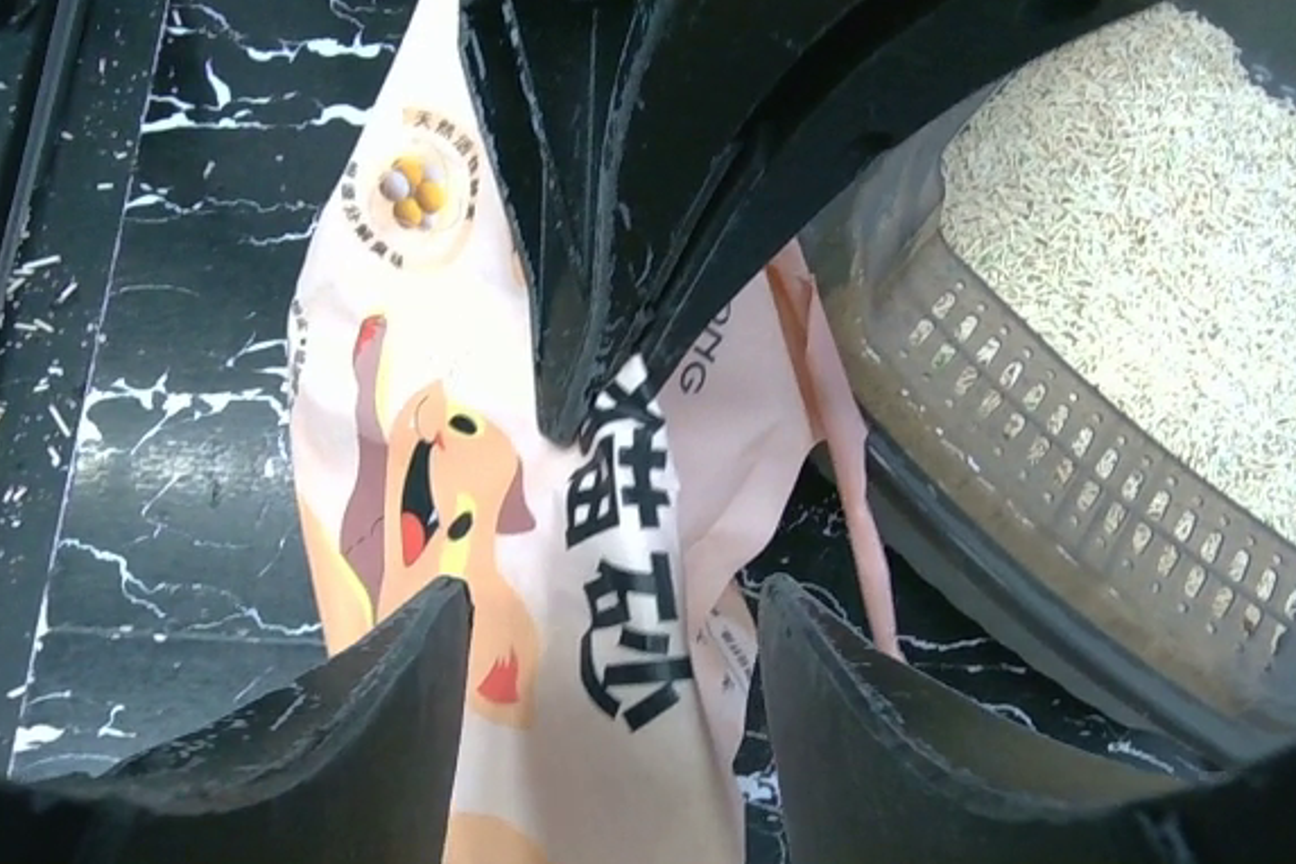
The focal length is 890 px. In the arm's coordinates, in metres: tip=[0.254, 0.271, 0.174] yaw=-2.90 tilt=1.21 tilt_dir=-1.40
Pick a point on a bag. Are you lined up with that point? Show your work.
Bag: pixel (598, 831)
Going straight down, the gripper lands at: (618, 606)
Offset right in the image ≈ -0.002 m
Offset up in the image ≈ -0.036 m
Image right, in the arm's axes = (cos(yaw), sin(yaw)) = (cos(-2.90), sin(-2.90)) = (-0.971, -0.239)
Image up, in the arm's axes = (-sin(yaw), cos(yaw)) = (0.239, -0.971)
Move = offset right × image right + offset up × image up = -0.002 × (-0.971, -0.239) + (-0.036) × (0.239, -0.971) = (-0.007, 0.035) m
Target = tip + move = (0.254, 0.271) + (-0.007, 0.035) = (0.247, 0.306) m
Distance to move = √((-0.007)² + 0.035²) = 0.036 m
Lined up (within 0.02 m)? 0.036 ≥ 0.02, so no
